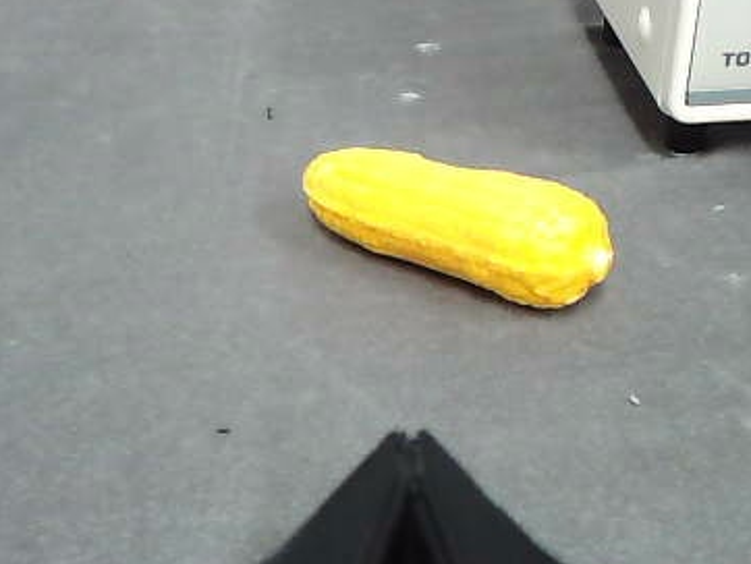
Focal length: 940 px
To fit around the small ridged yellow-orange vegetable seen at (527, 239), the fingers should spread 4.0 centimetres.
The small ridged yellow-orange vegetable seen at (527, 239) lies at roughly 32.7 centimetres from the camera.
